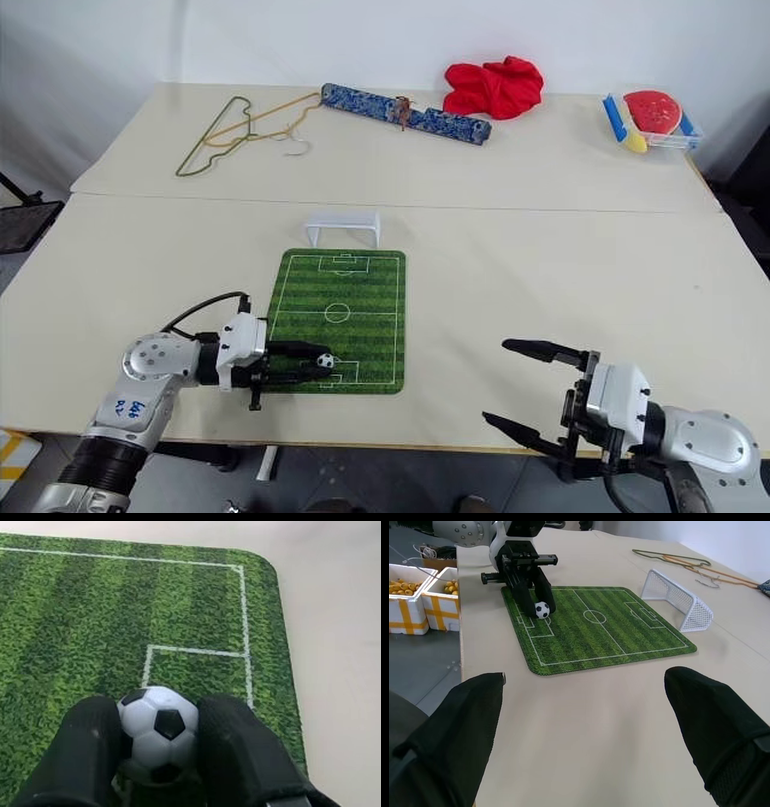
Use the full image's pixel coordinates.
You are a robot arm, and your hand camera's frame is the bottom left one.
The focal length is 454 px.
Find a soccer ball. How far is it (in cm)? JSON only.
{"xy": [158, 732], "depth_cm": 9.2}
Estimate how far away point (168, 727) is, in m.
0.092
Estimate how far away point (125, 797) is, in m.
0.103
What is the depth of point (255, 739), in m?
0.075
